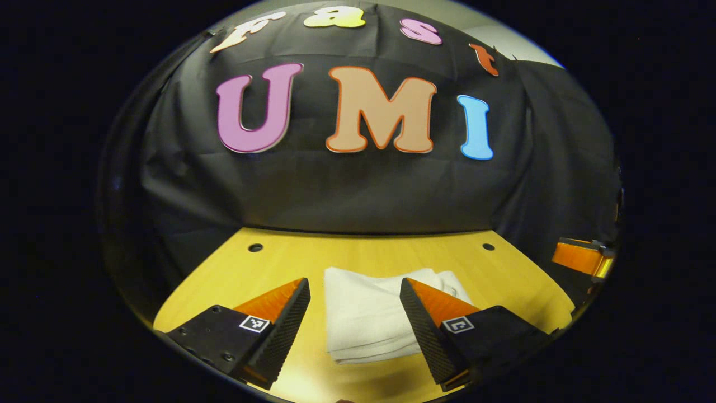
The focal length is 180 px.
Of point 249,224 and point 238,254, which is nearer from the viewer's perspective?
point 238,254

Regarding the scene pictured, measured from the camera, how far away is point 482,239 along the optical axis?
58.7 cm

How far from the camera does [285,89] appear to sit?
0.38 m

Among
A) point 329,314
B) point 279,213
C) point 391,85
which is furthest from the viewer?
point 279,213

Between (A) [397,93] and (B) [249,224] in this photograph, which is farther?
(B) [249,224]

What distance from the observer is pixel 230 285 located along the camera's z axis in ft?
1.07

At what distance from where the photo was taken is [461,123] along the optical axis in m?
0.47

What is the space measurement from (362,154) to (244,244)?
1.679 feet

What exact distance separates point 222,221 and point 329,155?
0.51 meters

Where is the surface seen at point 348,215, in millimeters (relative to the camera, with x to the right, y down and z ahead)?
(-30, 40, 588)

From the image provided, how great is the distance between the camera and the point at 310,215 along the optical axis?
57.8 cm

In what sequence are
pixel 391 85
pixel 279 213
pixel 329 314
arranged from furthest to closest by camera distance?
pixel 279 213
pixel 391 85
pixel 329 314

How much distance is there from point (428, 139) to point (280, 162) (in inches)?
18.15

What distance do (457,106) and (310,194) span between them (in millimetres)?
598

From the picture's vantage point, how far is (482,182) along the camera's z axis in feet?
1.85

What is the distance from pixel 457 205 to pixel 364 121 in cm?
46.4

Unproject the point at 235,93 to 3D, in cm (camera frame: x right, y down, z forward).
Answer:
(-38.2, -39.5, 35.2)

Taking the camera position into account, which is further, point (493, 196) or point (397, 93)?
point (493, 196)

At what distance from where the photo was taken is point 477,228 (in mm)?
648

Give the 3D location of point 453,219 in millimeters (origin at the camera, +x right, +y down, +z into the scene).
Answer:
(372, 65, 621)

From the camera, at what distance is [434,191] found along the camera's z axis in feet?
1.87

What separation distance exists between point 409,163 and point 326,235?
39.3cm

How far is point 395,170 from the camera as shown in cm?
53.2
